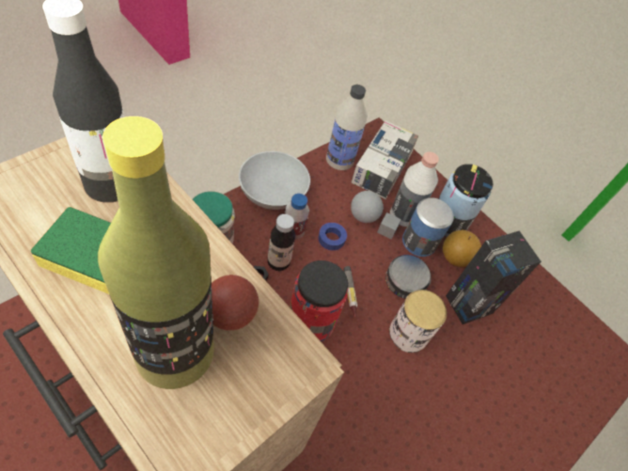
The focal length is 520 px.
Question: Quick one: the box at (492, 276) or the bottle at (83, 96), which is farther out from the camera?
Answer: box

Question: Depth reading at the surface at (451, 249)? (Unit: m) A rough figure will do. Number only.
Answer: 1.03

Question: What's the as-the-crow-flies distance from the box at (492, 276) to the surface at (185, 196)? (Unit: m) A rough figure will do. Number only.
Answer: 0.53

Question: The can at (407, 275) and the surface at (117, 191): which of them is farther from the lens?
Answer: can at (407, 275)

